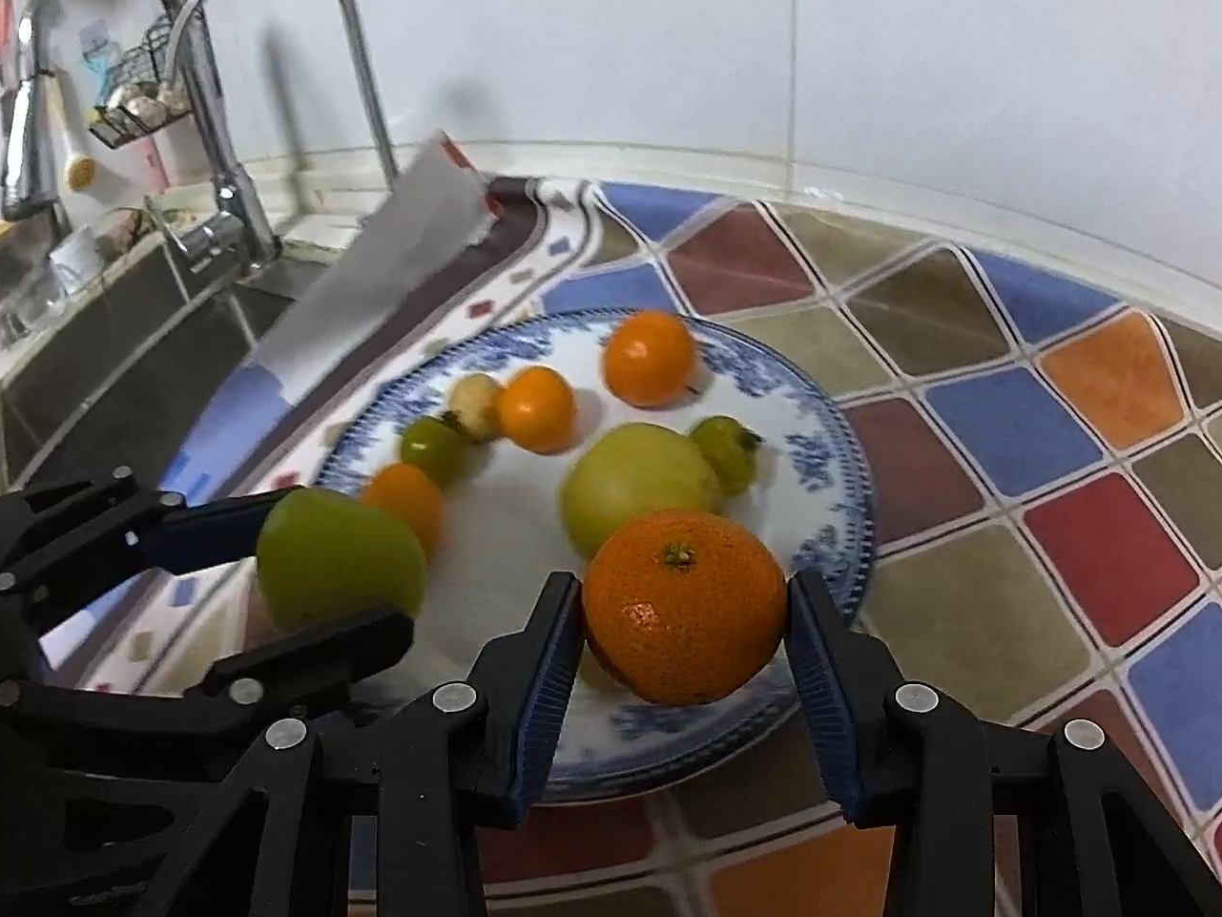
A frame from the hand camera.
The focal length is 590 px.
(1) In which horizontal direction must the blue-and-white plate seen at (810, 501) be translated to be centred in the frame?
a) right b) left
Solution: b
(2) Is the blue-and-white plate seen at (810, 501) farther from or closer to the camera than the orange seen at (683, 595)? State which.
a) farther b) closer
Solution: a
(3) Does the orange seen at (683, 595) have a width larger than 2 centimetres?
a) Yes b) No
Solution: a
